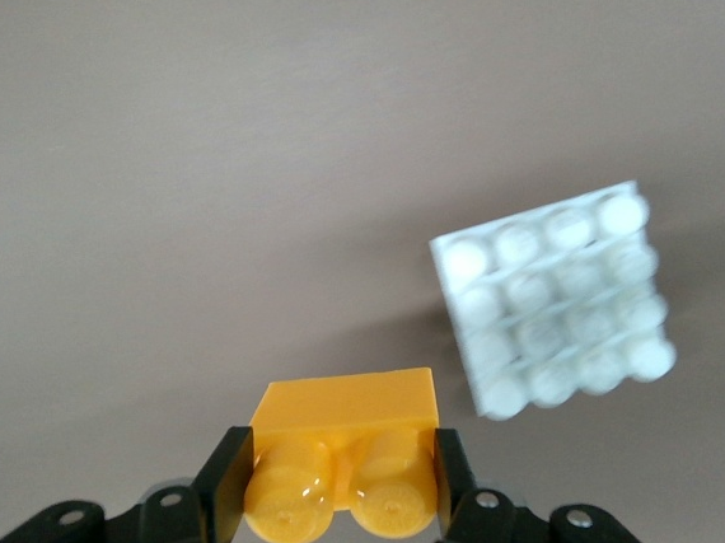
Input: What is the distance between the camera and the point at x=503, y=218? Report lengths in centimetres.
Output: ~30.8 centimetres
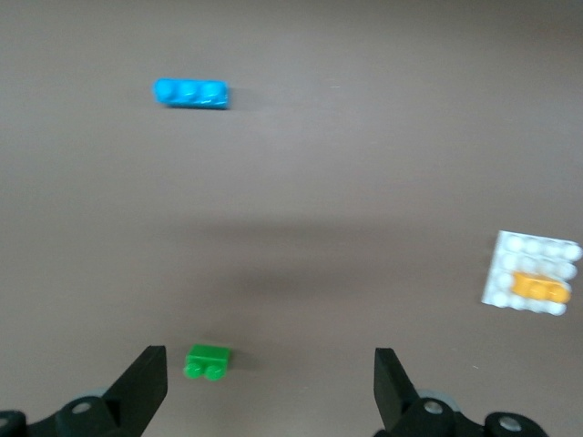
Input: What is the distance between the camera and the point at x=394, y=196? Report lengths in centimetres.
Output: ~55.9 centimetres
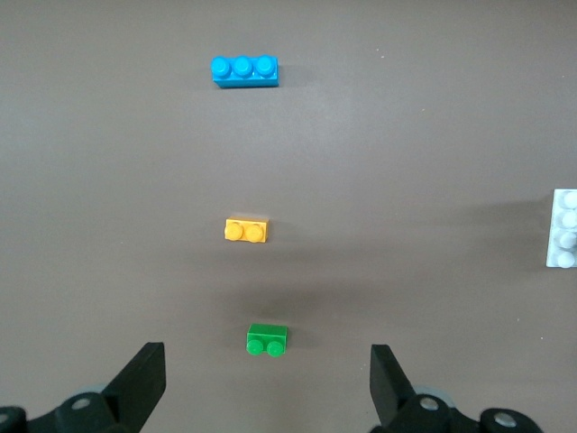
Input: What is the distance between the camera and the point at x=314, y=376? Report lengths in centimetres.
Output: ~60.7 centimetres
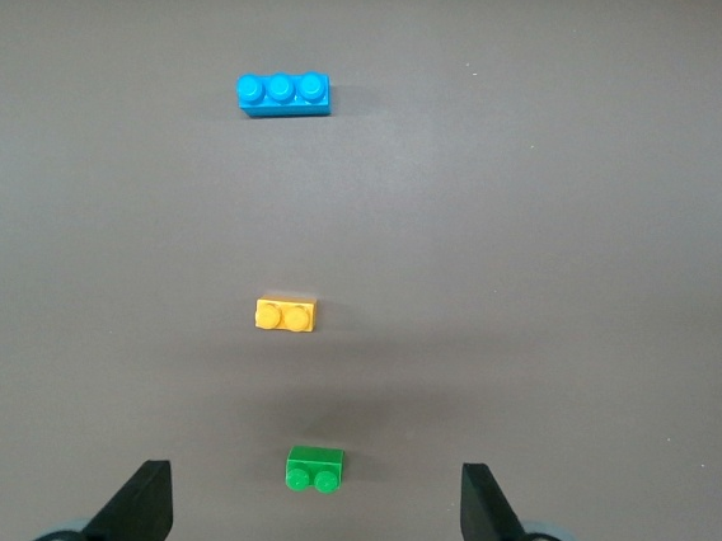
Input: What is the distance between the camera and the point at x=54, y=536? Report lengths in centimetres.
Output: ~11.4 centimetres
